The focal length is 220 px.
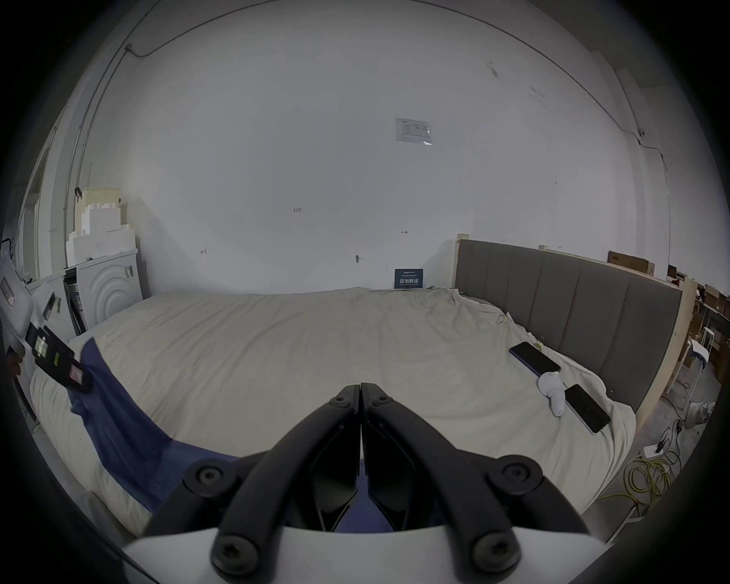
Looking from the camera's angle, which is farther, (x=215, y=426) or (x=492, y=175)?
(x=492, y=175)

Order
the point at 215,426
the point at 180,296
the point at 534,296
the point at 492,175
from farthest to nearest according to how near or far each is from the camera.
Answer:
the point at 492,175, the point at 180,296, the point at 534,296, the point at 215,426

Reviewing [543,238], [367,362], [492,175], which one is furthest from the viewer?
[543,238]

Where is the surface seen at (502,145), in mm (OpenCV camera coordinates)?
(956, -1032, 1079)

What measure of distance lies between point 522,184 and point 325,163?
4.503 ft

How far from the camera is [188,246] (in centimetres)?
107.8

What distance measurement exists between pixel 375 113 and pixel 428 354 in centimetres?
129.8

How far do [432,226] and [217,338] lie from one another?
120.7 cm

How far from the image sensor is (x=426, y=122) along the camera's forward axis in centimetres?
102.0

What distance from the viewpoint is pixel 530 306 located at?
0.59 metres

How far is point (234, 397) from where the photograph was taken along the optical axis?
0.38 meters

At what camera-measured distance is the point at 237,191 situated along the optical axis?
1.04 metres

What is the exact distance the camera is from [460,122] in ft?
3.36

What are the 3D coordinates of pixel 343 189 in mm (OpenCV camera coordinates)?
(-123, -569, 1105)

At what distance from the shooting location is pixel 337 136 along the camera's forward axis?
3.323ft

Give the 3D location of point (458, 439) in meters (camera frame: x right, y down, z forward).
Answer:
(0.164, 0.259, 0.301)

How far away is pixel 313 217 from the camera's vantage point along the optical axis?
1131 millimetres

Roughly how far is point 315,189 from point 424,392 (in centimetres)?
110.6

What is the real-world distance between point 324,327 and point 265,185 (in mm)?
900

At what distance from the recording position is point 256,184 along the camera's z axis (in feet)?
3.42

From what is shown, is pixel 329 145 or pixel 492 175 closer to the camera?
pixel 329 145

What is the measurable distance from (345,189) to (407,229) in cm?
41.6

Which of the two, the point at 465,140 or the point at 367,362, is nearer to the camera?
the point at 367,362
